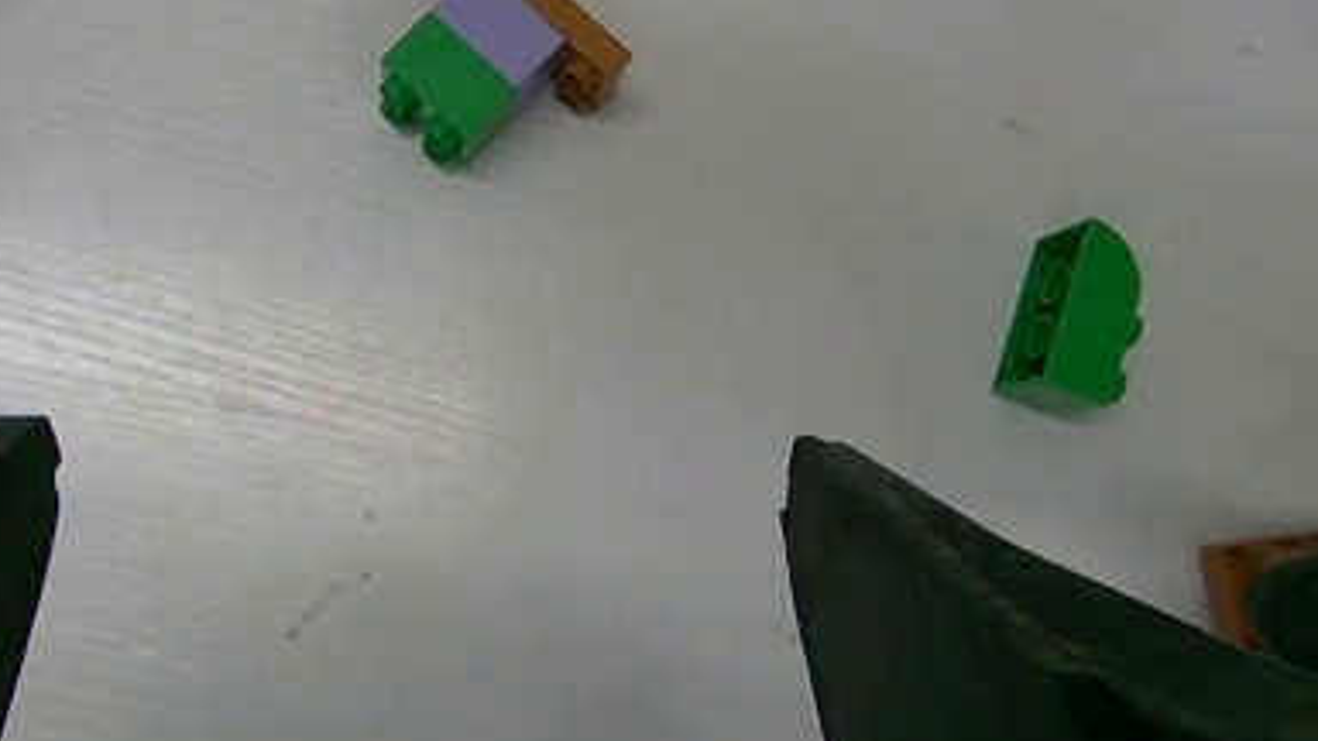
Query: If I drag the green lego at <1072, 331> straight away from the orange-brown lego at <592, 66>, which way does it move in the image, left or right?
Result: right
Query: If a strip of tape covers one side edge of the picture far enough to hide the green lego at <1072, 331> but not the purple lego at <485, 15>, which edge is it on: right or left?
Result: right
